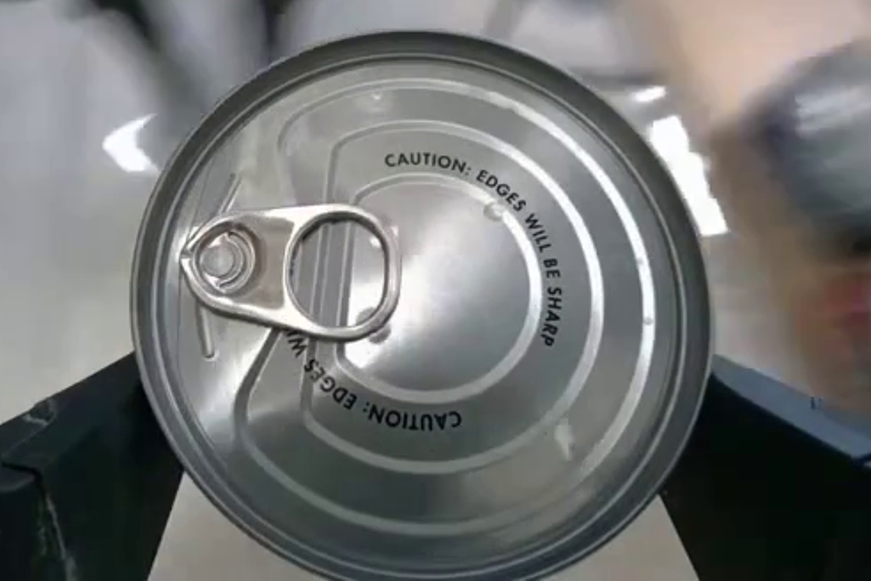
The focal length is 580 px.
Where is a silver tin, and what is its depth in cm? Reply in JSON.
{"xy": [447, 449], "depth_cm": 7.6}
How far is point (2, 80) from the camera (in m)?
0.343
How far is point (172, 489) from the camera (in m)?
0.089
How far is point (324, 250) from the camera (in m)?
0.081
